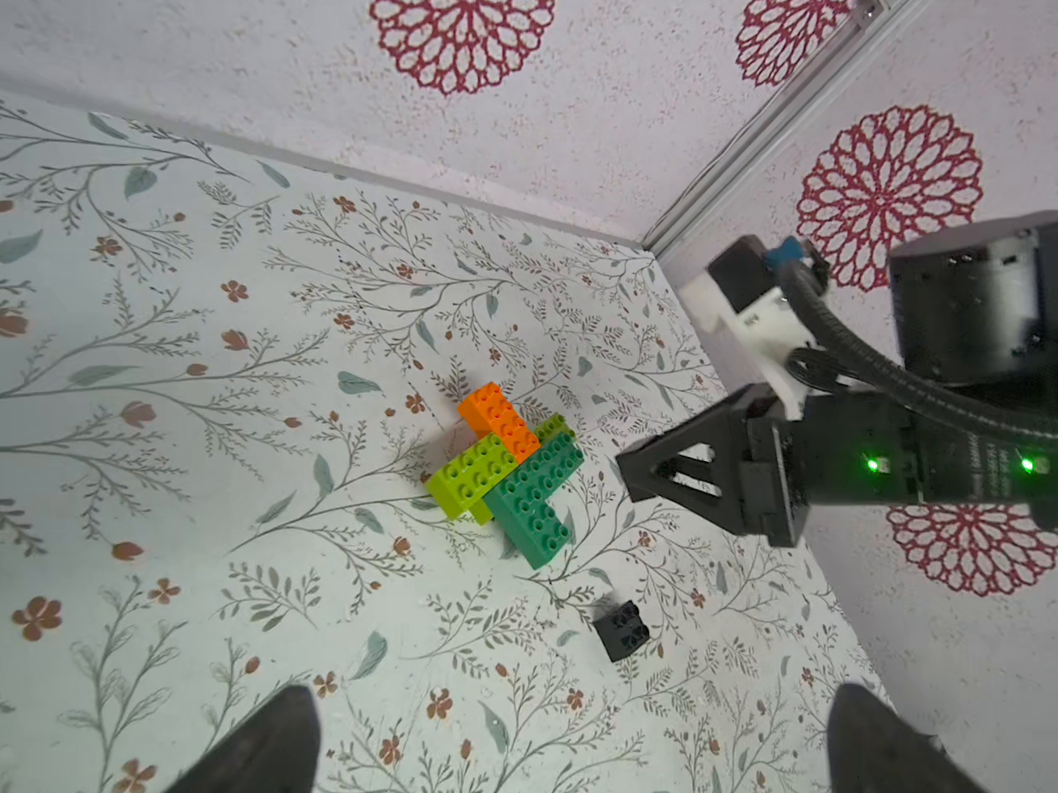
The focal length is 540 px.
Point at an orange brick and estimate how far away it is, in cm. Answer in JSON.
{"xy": [486, 407], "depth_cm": 42.1}
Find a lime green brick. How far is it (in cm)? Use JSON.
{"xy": [486, 461], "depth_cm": 39.6}
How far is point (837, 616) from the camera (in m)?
0.67
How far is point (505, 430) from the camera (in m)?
0.42
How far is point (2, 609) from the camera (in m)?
0.24
